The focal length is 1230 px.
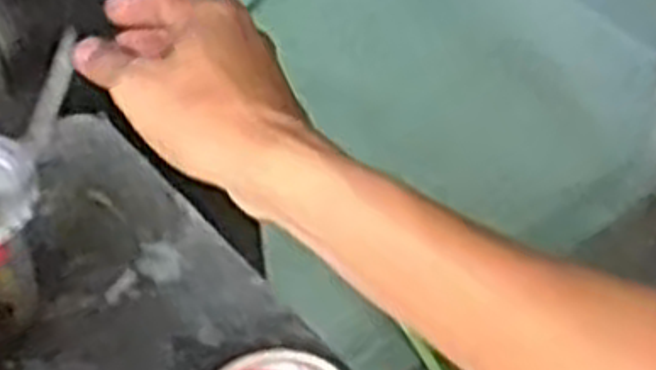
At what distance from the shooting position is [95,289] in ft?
2.631

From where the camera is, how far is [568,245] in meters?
1.865

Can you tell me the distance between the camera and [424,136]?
1.960 meters

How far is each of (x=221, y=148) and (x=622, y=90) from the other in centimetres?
166.5

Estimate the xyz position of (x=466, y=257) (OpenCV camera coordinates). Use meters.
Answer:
(0.050, 0.026, 0.437)

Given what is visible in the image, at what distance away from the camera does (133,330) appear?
0.774m

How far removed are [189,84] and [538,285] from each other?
0.540 ft

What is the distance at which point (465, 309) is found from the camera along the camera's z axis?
43.8 cm

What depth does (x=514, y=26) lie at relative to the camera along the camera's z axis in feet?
6.981

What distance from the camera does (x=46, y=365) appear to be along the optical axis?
76.2 cm

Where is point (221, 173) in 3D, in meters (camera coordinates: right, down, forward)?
(-0.042, -0.005, 0.485)

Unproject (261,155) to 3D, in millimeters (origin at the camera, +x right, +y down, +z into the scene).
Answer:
(-25, -11, 470)

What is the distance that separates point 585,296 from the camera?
1.362 feet

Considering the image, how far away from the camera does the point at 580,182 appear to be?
1.839 m
